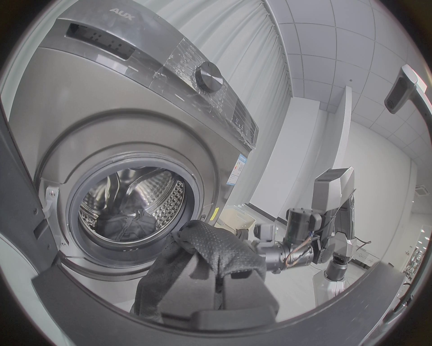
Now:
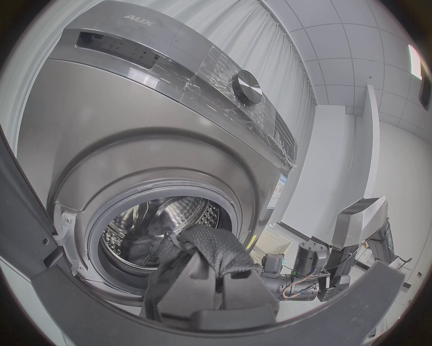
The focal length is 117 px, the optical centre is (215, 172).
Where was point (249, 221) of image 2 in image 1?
[211, 195]
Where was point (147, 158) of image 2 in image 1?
[120, 134]
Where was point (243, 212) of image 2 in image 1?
[204, 186]
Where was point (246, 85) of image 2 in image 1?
[208, 74]
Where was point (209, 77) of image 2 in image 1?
[175, 68]
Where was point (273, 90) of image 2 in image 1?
[248, 77]
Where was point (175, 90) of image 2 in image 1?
[145, 78]
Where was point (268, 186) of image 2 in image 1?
[227, 164]
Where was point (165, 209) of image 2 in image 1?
[135, 187]
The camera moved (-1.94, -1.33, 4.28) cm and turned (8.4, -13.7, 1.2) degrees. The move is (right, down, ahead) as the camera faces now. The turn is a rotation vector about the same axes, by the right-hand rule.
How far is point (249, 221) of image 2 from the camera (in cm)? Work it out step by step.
Match in image 1: (211, 195)
Lens distortion: small
Without the rotation = (211, 195) rotated by (-8.4, 13.7, -1.2) degrees = (241, 214)
Shift in x = 241 - 249 = -8 px, too small to triangulate
Depth by eye ≈ 29.8 cm
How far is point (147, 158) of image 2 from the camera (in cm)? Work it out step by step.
Match in image 1: (120, 134)
Lens distortion: too large to triangulate
Depth by eye ≈ 13.3 cm
